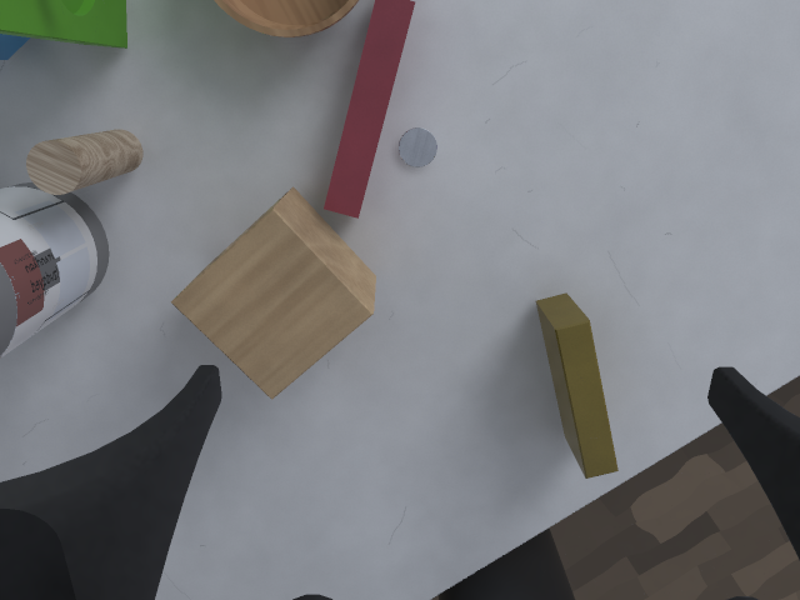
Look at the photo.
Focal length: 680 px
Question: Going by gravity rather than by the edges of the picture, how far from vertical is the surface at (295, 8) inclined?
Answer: 90 deg

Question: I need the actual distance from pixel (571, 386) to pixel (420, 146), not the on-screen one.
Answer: 13.8 centimeters

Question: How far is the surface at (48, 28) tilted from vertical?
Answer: 0 deg

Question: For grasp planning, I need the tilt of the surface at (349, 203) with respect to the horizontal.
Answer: 0 deg

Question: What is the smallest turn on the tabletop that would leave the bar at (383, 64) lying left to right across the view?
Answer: 74 deg

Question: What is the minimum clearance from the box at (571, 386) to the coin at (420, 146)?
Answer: 9.2 centimeters

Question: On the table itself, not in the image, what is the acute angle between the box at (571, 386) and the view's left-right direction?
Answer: 75 deg

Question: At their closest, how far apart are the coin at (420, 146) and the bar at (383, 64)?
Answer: 1.0 centimeters

